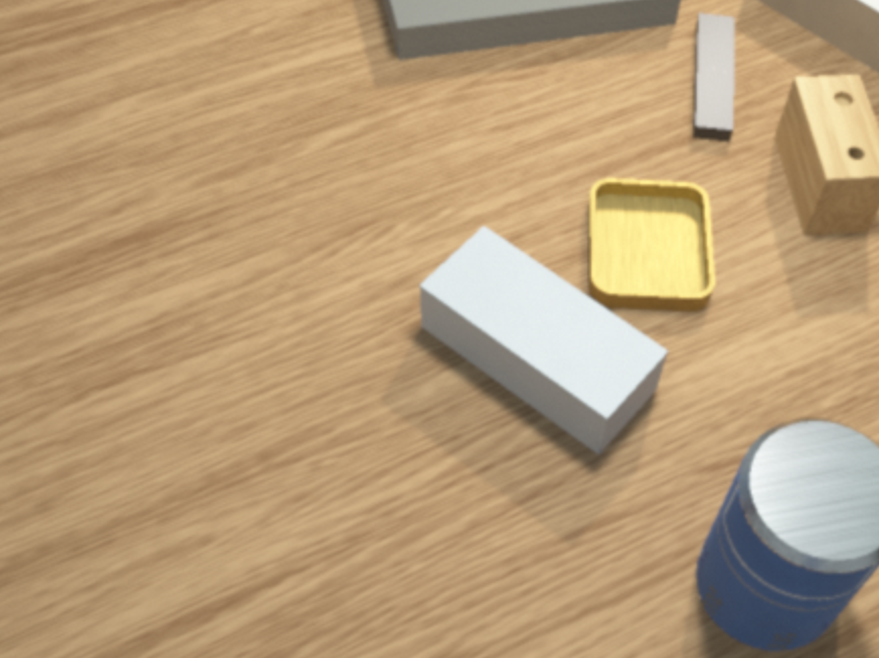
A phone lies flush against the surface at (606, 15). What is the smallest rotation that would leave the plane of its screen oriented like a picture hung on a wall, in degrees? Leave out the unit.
0
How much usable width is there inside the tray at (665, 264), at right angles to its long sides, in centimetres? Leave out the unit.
7
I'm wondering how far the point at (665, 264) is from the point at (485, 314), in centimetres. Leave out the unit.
13
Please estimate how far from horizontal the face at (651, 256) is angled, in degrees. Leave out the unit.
0
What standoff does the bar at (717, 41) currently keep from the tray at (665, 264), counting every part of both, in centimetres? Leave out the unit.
5
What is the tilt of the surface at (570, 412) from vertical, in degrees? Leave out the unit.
0
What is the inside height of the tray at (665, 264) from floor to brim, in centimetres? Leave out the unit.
1
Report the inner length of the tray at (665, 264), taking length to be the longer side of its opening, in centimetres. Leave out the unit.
8
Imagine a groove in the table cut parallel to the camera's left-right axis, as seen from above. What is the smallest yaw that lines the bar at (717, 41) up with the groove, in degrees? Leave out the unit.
83
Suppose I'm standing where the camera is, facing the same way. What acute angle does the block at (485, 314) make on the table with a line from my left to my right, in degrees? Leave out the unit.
41
